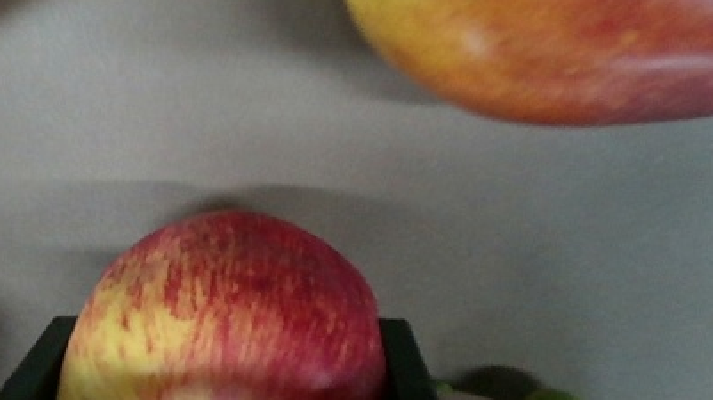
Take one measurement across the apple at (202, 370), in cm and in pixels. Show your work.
Real size ≈ 6.0 cm
Endpoints: (63, 370), (384, 370)
Apparent size = 384 - 63 = 321 px
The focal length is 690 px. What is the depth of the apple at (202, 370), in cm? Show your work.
Distance = focal length × real size / apparent size = 690 × 6.0 / 321 = 12.9 cm
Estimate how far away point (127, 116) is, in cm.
18.1
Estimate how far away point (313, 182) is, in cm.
18.5
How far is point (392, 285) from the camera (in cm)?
19.1
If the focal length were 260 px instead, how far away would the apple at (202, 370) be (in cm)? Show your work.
Distance = focal length × real size / apparent size = 260 × 6.0 / 321 = 4.9 cm
